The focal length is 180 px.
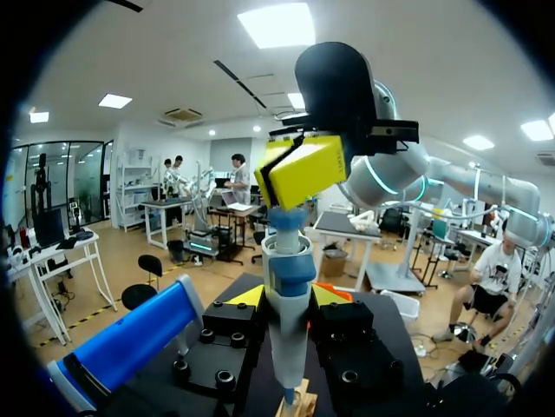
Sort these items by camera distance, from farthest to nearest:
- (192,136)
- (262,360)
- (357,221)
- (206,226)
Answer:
(192,136) > (206,226) > (357,221) > (262,360)

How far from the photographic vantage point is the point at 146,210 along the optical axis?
2559 mm

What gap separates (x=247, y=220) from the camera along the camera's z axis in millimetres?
4236

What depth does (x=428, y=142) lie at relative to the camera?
10.049 feet

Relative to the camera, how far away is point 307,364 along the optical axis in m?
0.356

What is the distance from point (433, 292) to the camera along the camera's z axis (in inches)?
70.64

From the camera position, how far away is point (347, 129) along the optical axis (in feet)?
0.441

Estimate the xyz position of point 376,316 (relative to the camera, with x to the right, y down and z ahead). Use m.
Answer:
(0.330, 0.362, 0.540)

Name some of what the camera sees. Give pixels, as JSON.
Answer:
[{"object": "pipette", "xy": [286, 287]}]

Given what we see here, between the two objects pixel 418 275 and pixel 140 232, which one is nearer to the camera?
pixel 418 275

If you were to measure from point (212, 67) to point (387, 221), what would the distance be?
4.130 m

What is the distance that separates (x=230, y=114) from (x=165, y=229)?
2760mm

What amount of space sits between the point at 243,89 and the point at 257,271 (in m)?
2.727

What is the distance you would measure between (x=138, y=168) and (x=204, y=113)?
217.6cm

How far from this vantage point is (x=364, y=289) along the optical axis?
2048 mm

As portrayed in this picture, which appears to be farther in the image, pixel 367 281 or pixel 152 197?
pixel 152 197

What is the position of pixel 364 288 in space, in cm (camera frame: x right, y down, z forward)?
(100.3, 91.8, 207.5)

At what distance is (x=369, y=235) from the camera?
1675 mm
